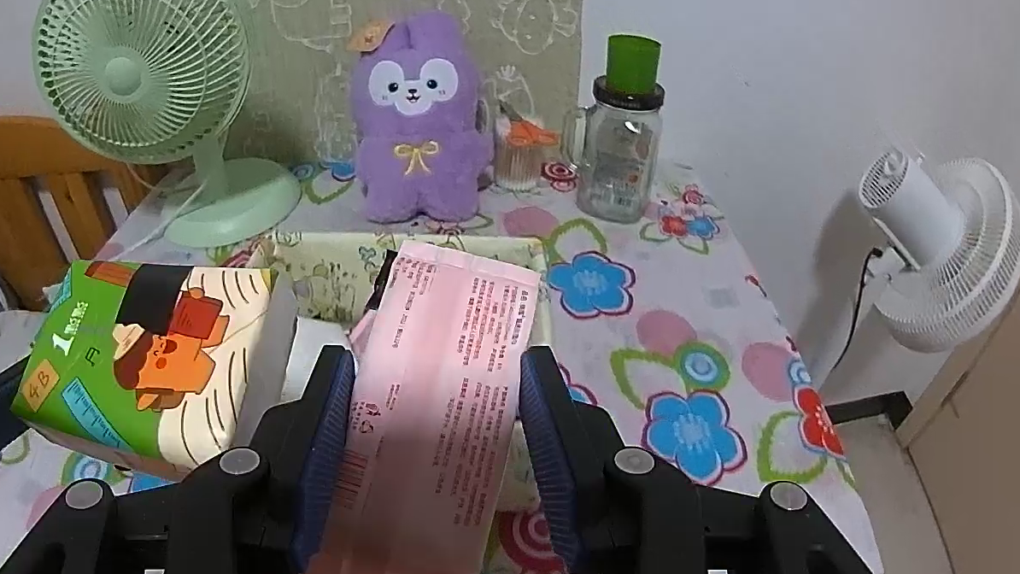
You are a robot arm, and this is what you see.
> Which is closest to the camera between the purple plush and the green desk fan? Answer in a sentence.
The green desk fan is nearer the lens.
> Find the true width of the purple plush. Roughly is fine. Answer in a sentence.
That'd be about 5 inches.
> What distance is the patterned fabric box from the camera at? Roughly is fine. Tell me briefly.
Roughly 15 inches.
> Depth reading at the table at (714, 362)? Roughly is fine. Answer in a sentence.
It's 15 inches away.
